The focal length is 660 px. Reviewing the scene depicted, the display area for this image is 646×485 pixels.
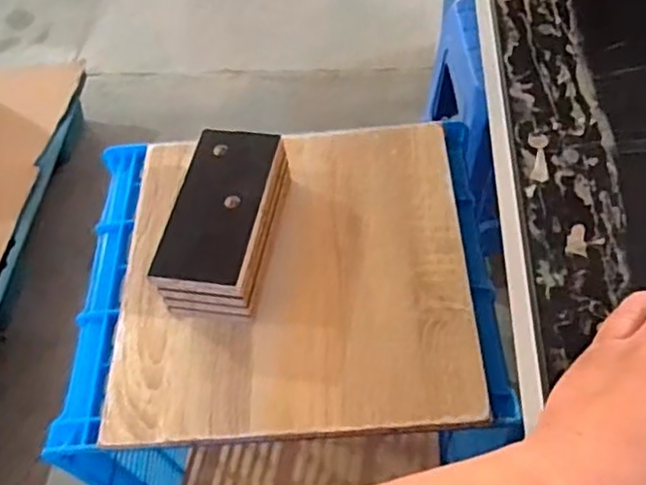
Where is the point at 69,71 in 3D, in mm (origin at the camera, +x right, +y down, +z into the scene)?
(-806, -546, 2125)

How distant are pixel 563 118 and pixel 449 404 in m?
0.287

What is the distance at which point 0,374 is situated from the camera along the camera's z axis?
143.5 cm

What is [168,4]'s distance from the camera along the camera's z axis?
2.318m

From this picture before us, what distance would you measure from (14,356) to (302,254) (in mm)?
1005

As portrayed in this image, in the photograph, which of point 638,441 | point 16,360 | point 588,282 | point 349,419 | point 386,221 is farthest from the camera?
point 16,360

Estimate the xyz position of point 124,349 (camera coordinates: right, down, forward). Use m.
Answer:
(-0.202, 0.109, 0.685)

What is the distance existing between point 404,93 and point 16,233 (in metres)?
1.027

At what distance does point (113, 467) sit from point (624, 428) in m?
0.654

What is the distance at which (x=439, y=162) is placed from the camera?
783 millimetres

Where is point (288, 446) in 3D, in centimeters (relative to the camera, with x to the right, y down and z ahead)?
(-5.5, 32.4, 106.2)

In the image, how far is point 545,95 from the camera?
47.6cm

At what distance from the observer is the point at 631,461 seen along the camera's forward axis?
11.12 inches

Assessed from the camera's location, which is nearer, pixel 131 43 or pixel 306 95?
pixel 306 95

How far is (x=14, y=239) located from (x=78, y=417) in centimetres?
93.0

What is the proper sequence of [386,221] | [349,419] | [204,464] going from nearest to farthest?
[349,419]
[386,221]
[204,464]

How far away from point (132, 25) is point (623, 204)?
7.084 ft

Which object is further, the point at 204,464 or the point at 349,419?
the point at 204,464

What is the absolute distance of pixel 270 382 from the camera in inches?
25.45

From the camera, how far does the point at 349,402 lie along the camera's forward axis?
629 millimetres

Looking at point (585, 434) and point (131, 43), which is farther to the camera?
point (131, 43)

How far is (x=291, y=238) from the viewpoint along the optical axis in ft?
2.409

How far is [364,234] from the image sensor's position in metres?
0.735
